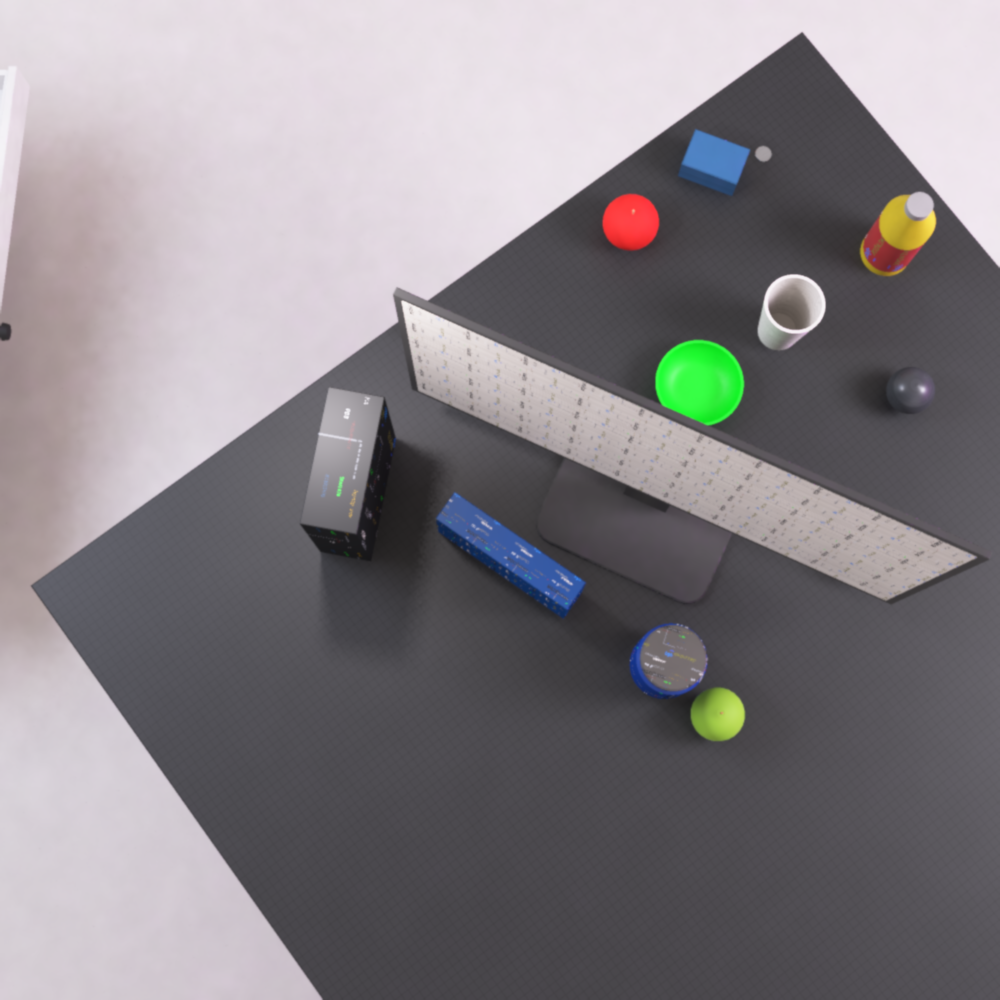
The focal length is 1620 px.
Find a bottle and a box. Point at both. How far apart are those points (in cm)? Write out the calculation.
Bottle: at (898, 234), depth ≈ 188.0 cm
Box: at (509, 555), depth ≈ 183.8 cm
Difference across the image ≈ 58.3 cm
Depth difference = 188.0 − 183.8 = 4.2 cm
Distance = √(difference across the image² + depth difference²) = √(58.3² + 4.2²) = 58.5 cm
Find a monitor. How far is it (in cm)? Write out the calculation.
Position in the image: (665, 474)
Opposite edges: (412, 388), (893, 602)
Size in the image = √((893 − 412)² + (602 − 388)²) = 526 px
True size ≈ 59.0 cm
Distance = focal length × true size / size in the image = 1620 × 59.0 / 526 = 181.7 cm
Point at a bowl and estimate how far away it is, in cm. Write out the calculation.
Position in the image: (700, 381)
Opposite edges: (661, 362), (740, 397)
Size in the image = √((740 − 661)² + (397 − 362)²) = 86 px
True size ≈ 10.5 cm
Distance = focal length × true size / size in the image = 1620 × 10.5 / 86 = 197.8 cm
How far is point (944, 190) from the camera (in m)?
2.865
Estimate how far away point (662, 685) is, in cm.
179.9
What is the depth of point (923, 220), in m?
1.861
